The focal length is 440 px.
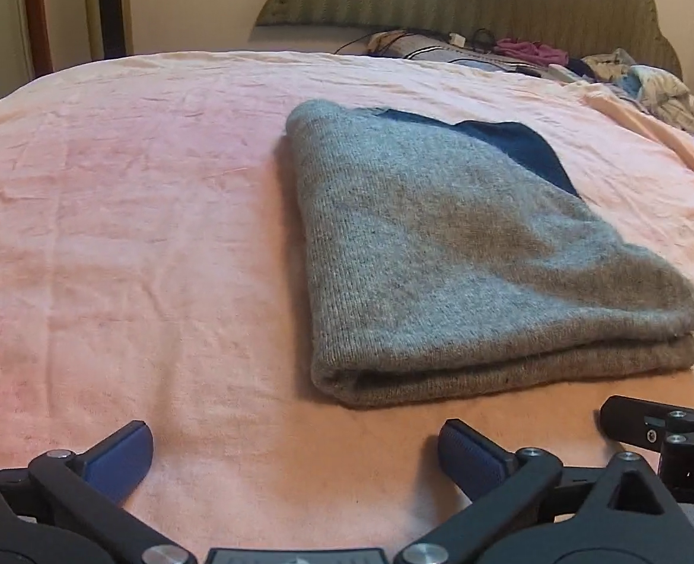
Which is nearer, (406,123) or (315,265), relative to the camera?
(315,265)

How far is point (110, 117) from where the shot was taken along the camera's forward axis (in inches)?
15.07

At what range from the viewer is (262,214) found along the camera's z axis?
0.25 m

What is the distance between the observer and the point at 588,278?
198mm

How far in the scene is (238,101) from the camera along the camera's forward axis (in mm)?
436

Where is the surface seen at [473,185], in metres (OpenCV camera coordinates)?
(0.070, -0.053, 0.234)

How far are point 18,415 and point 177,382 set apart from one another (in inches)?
2.56

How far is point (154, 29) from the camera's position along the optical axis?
1.19m

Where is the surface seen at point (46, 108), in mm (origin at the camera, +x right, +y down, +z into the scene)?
(-352, -221, 415)

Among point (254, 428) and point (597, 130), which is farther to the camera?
point (597, 130)

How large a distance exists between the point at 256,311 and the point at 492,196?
139 millimetres

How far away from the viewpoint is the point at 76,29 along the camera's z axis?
43.62 inches

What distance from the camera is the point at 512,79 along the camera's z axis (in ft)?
2.47

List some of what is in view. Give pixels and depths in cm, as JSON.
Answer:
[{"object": "folded sweater", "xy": [469, 256], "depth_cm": 20.6}]

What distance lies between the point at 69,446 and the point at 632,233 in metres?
0.39

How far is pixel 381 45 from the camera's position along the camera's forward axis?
1.26 meters

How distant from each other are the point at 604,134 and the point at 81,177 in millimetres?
624

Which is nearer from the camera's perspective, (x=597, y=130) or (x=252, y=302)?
(x=252, y=302)
